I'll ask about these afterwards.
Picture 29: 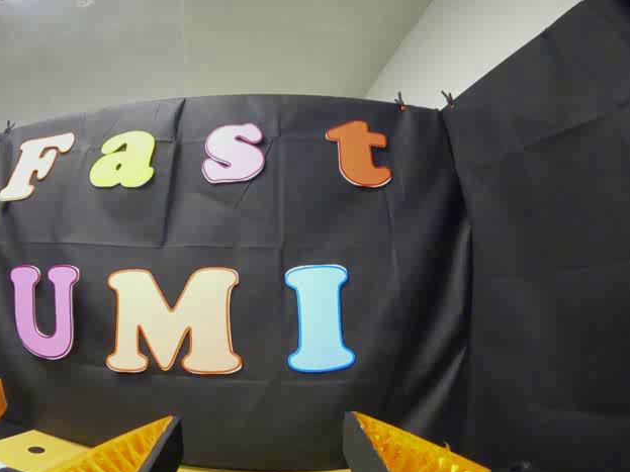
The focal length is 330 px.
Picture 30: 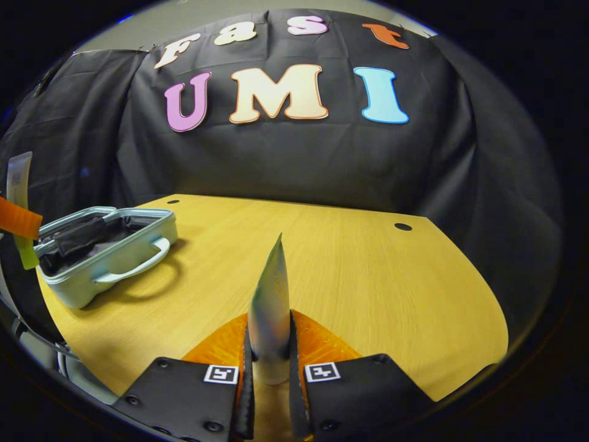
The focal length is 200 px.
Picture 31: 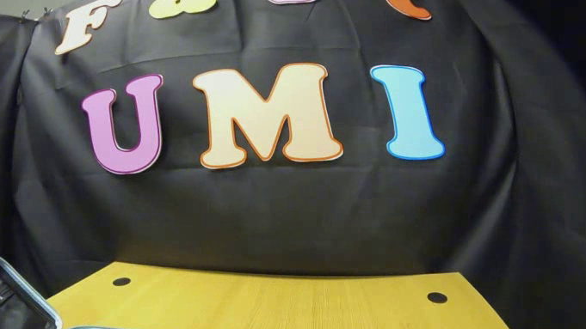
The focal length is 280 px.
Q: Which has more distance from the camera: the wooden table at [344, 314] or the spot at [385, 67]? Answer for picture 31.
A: the spot at [385, 67]
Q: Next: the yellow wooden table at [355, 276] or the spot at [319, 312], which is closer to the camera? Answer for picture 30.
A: The spot at [319, 312].
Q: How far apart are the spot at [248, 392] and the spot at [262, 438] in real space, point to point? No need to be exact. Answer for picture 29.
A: Estimated: 15 cm.
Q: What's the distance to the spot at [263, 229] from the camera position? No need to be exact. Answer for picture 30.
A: Roughly 49 cm from the viewpoint.
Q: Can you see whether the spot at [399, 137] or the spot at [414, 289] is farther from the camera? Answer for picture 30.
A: It's the spot at [399, 137].
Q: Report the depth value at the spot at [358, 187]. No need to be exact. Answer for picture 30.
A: About 66 cm.
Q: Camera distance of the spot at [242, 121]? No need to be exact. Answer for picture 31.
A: I'd say 70 cm.
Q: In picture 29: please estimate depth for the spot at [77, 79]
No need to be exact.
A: 163 cm.
